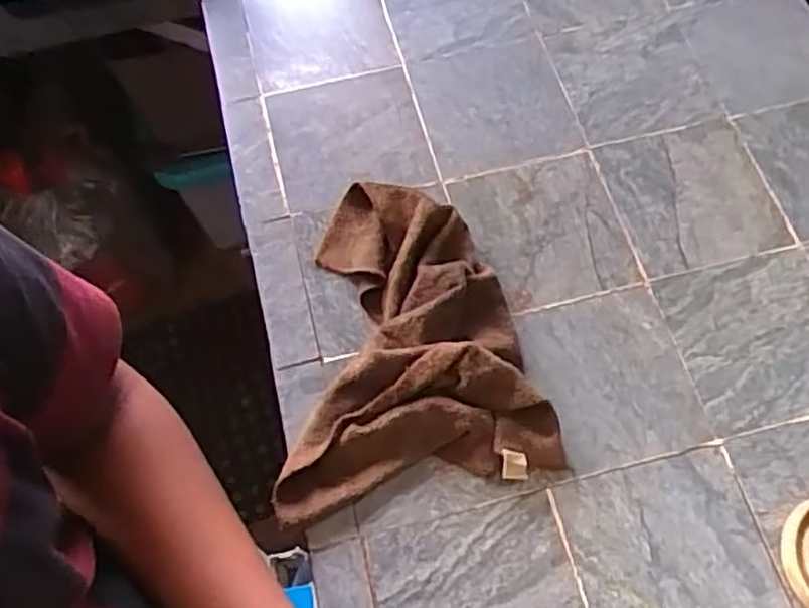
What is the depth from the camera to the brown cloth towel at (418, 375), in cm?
59.0
